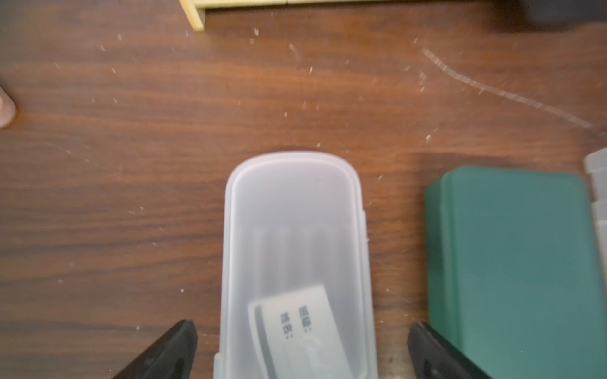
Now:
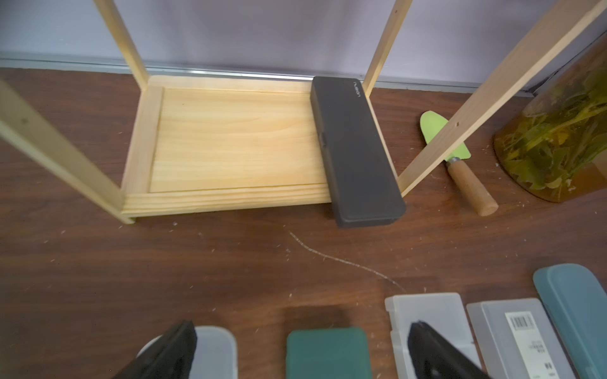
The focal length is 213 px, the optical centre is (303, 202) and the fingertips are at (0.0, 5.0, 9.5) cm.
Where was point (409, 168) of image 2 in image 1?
out of view
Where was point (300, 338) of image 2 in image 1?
[470, 176]
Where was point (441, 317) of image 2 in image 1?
out of view
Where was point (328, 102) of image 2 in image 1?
out of view
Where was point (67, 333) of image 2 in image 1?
[142, 154]
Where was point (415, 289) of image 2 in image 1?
out of view
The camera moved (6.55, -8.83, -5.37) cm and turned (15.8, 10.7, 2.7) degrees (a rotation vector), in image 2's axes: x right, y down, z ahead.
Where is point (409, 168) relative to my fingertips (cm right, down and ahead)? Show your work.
In image 1: out of view, so can't triangulate
Estimated depth ≈ 24.7 cm
Right of the camera ≈ 12.3 cm
Down from the camera ≈ -3.7 cm
From the fingertips = (right, down, depth) - fingertips = (12.3, -3.7, 24.7) - (0.0, 5.0, 9.5) = (12.3, -8.7, 15.2) cm
If I closed now, would that point be between the fingertips? no
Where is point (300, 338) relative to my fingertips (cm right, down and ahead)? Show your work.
In image 1: (470, 176)
Lens distortion: small
Corrected for the turn = (470, 176) rotated by (-15.8, -10.7, -2.7) degrees = (413, 229)
Parallax in x = 413 - 300 = 113 px
Pixels from centre = 413 - 303 = 110 px
Depth = (focal length · move right - pixels from centre · move ahead) / parallax = (213 · 6.55 - 110 · (-5.37)) / 113 = (1395.15 - (-590.7)) / 113 = 1985.85 / 113 = 17.6 cm
Right of the camera ≈ -0.3 cm
Down from the camera ≈ 10.5 cm
From the fingertips = (right, down, depth) - fingertips = (-0.3, 10.5, 17.6) - (0.0, 5.0, 9.5) = (-0.3, 5.5, 8.1) cm
If I closed now, would that point be between the fingertips? no
